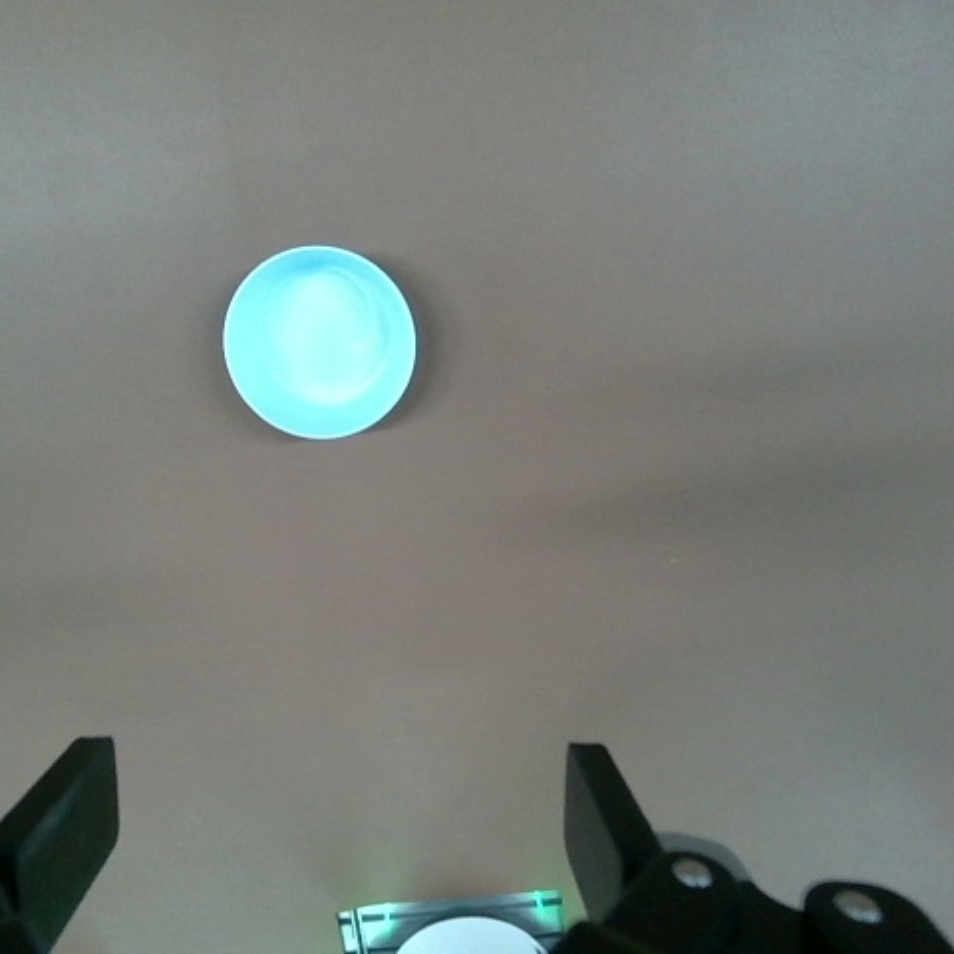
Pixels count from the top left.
<question>fingertips to the blue bowl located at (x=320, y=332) under 74 centimetres? Reply YES or NO.</question>
<answer>YES</answer>
